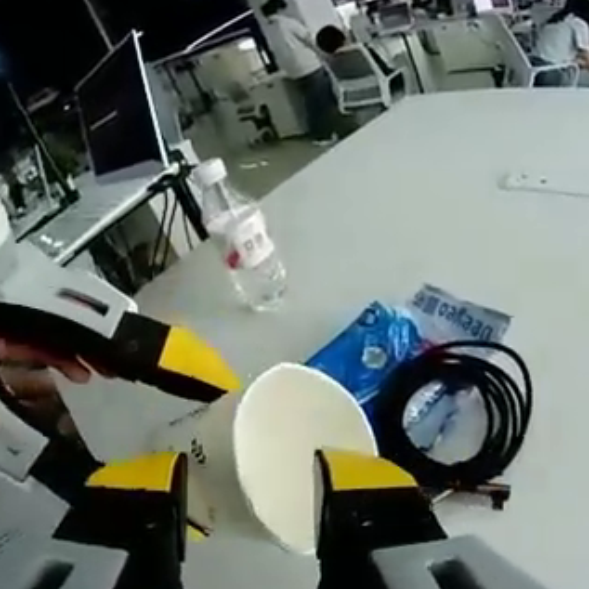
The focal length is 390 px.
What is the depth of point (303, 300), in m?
0.432
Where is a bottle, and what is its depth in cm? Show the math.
Pixel: (235, 223)
Edge pixels: (216, 245), (264, 222)
Apparent size = √((264 − 216)² + (245 − 222)²) = 53 px
Real size ≈ 5.5 cm
Depth = focal length × real size ÷ apparent size = 390 × 5.5 ÷ 53 = 40.5 cm
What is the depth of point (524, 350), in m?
0.244
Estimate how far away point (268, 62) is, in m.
4.396
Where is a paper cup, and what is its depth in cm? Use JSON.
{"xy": [251, 445], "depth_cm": 10.6}
